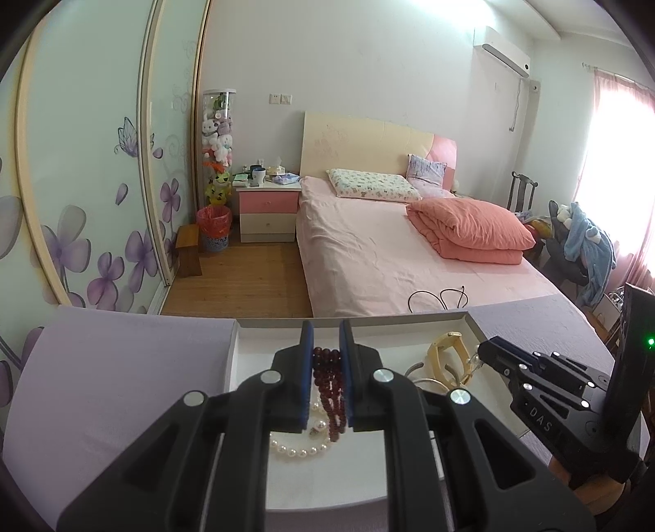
Point (461, 380) has a depth from the camera of 243 millimetres.
As the crow flies, point (328, 151) to point (129, 369) is 1986 millimetres.
The distance from point (253, 95) to point (229, 439) is 2114 millimetres.
Relative to the camera, point (229, 439) sits at a depth of 47 millimetres.
The camera is separated from point (283, 79) by 1536 millimetres.
Going straight from point (461, 380) to point (283, 79) covers 2107 millimetres.
Of point (349, 258) and point (129, 369), the camera is farther from point (349, 258).
